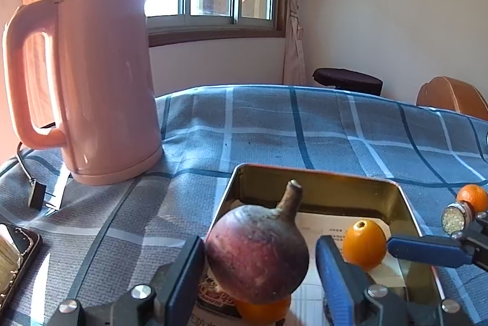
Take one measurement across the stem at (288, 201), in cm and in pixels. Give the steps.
Actual size: about 1.7 cm
Edges: (283, 217), (296, 182)
Apparent size = sqrt((296 - 283)^2 + (217 - 182)^2) = 37 px
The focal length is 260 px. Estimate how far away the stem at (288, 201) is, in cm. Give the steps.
Depth = focal length * actual size / apparent size = 260 * 1.7 / 37 = 11.9 cm
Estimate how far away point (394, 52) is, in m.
2.02
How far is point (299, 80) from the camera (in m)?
2.34
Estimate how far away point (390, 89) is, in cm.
220.0
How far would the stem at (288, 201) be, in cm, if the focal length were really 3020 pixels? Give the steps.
Depth = focal length * actual size / apparent size = 3020 * 1.7 / 37 = 138.8 cm
